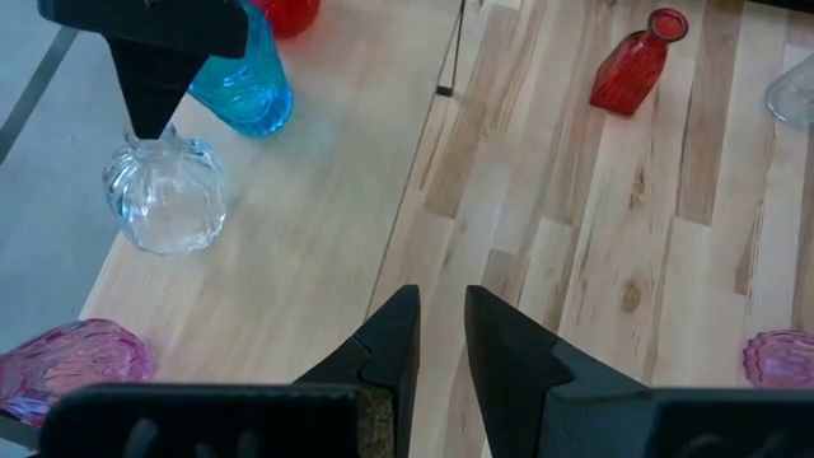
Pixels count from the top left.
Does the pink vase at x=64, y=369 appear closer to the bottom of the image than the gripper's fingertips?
Yes.
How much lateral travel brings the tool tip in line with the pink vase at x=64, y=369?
20.0 cm to the left.
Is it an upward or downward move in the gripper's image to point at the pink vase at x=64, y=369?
Down.
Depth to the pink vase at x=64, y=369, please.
About 22.3 cm.
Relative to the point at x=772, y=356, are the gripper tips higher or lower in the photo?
Higher.
